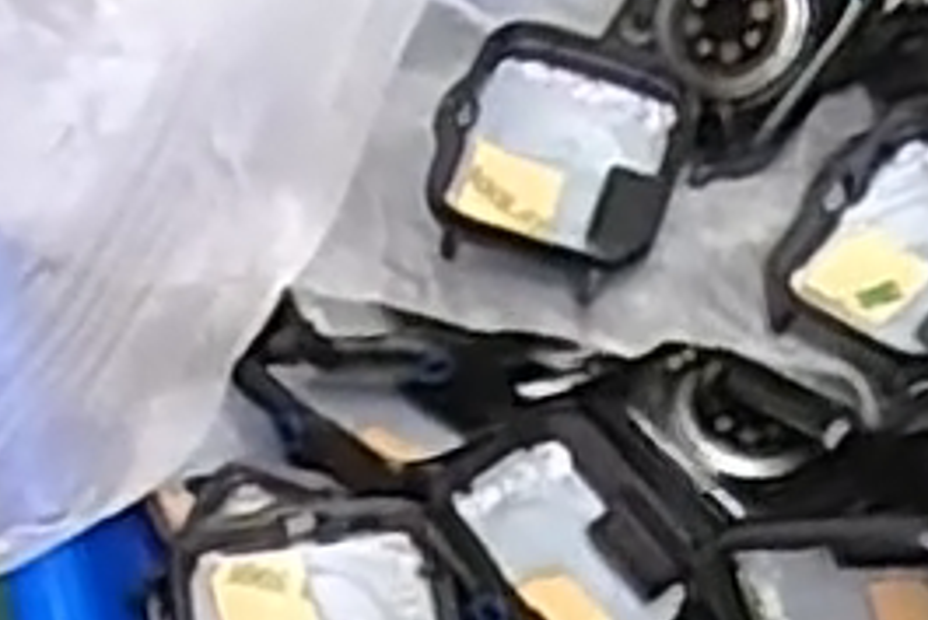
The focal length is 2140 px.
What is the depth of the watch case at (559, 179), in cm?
34.8
